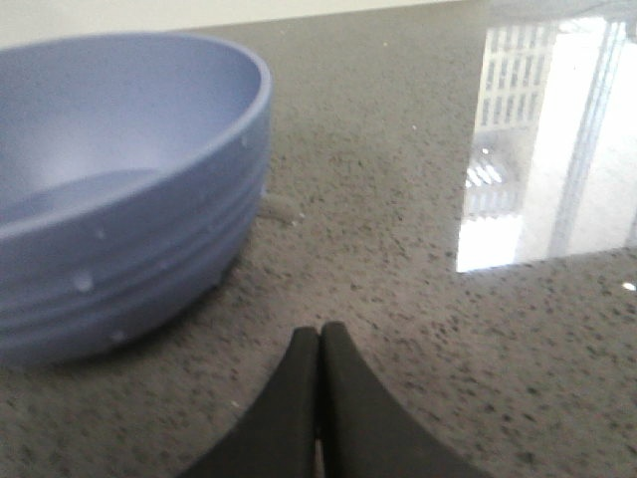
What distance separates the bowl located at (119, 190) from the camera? roughly 11.2 centimeters
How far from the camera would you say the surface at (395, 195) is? roughly 23.2 centimeters
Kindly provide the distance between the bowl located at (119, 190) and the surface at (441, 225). roughly 13.9 centimeters
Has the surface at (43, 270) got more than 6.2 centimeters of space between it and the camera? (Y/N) Y
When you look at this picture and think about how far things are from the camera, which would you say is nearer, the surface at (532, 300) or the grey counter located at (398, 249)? the surface at (532, 300)
